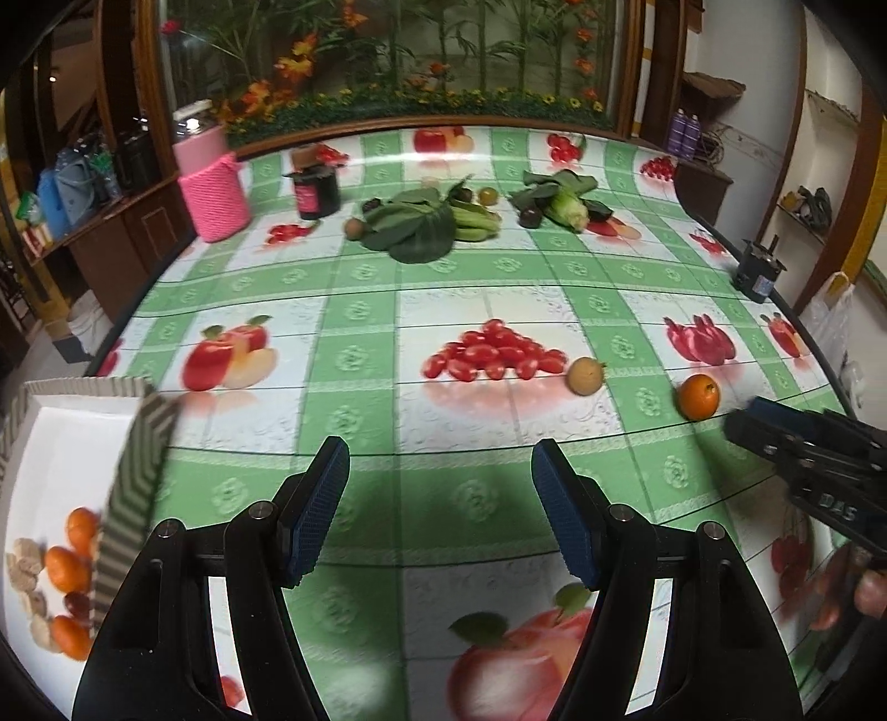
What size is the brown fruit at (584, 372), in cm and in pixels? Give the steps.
True span ≈ 2.4 cm
Endpoints: (584, 356), (584, 396)
Span in pixels = 396 - 356 = 40 px
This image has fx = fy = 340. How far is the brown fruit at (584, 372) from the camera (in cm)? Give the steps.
Distance from the camera = focal length × true span / span in pixels = 340 × 2.4 / 40 = 20.4 cm
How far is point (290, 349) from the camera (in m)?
0.229
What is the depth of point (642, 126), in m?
1.097
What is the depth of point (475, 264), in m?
0.296
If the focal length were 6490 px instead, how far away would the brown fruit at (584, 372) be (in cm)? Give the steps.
Distance from the camera = focal length × true span / span in pixels = 6490 × 2.4 / 40 = 389.4 cm
